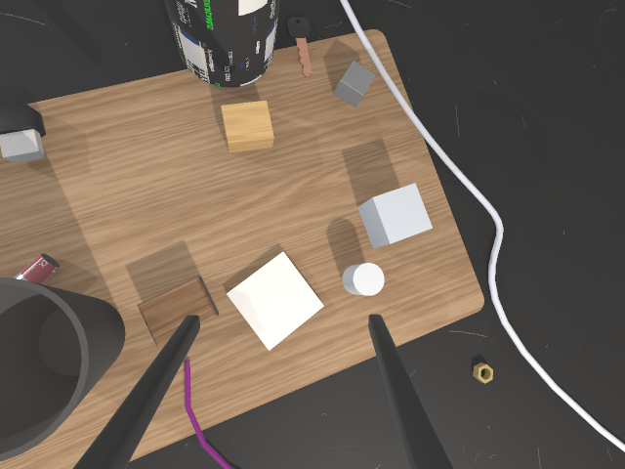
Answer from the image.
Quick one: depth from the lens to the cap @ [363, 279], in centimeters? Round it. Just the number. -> 26
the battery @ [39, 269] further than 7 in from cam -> yes
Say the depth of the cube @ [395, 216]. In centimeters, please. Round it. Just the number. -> 26
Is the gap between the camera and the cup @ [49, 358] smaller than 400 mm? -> yes
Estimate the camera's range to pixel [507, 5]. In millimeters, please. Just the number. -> 351
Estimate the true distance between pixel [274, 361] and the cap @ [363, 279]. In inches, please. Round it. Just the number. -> 3
